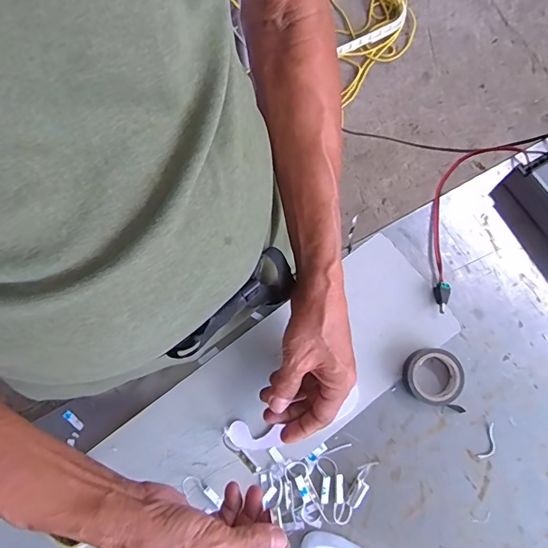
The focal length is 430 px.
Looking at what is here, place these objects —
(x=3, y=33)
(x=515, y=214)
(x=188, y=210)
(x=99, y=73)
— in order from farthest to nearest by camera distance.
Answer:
(x=515, y=214) > (x=188, y=210) > (x=99, y=73) > (x=3, y=33)

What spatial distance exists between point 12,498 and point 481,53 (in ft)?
5.472

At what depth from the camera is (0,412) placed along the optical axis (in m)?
0.315

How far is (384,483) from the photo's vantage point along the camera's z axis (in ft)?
1.431

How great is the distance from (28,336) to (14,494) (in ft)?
0.373

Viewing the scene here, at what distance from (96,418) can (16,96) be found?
0.377m

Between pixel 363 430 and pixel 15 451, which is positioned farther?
pixel 363 430

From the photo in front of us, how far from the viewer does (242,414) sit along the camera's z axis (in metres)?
0.452

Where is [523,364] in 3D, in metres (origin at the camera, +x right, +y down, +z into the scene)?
(0.266, 0.096, 0.458)

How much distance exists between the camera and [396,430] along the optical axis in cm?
44.9

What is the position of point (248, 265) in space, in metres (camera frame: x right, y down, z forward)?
(-0.018, -0.006, 0.309)

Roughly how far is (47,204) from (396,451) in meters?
0.395

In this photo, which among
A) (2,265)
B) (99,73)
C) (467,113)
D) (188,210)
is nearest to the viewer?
(99,73)

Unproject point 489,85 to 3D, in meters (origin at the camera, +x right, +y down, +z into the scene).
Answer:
(0.687, -0.602, 1.376)

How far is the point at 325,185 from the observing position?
1.169 feet

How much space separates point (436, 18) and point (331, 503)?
158.2 cm

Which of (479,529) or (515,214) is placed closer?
(479,529)

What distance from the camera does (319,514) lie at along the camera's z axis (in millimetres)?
432

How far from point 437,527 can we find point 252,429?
206 mm

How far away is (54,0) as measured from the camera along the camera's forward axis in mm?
159

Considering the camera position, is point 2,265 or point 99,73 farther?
point 2,265

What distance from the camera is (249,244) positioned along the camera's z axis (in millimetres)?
303

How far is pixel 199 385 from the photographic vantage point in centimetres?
46.6
